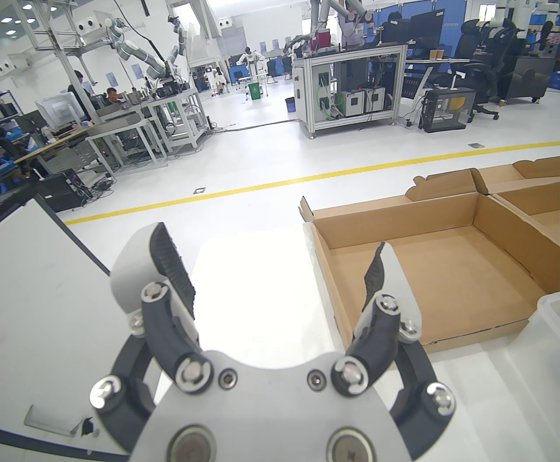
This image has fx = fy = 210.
Between the spot at pixel 71,56 and the spot at pixel 114,223, which is at greater depth? Use a full sentence. Of the spot at pixel 71,56 and the spot at pixel 114,223, the one sitting further away is the spot at pixel 71,56.
how far apart the spot at pixel 244,186 and the spot at pixel 71,56
(Unit: meters) Use a full sentence. A straight line from the spot at pixel 244,186 to the spot at pixel 71,56 would be 3.51 meters long.
distance camera the spot at pixel 477,201
(Unit: meters) Use a full sentence. The camera sees the spot at pixel 477,201 at a depth of 0.36 meters.
ok so the spot at pixel 253,75 and the spot at pixel 89,111, which one is further away from the camera in this shot
Use a full sentence. Between the spot at pixel 253,75 and the spot at pixel 89,111, the one lying at greater depth is the spot at pixel 253,75.
I want to know how far the spot at pixel 272,222 is from the camera. (Unit: meters) Use a full sentence. The distance from the camera to the spot at pixel 272,222 is 1.65 meters.
From where this photo was taken, how far away is the spot at pixel 244,186 in meters? Use a full sentence. Measured from the camera, the spot at pixel 244,186 is 2.17 meters away.
How much is the distance from the spot at pixel 114,223 to the spot at pixel 477,201 in meters? Use a full sentence. A straight line from the spot at pixel 114,223 to the spot at pixel 477,201 would be 2.63 meters long.
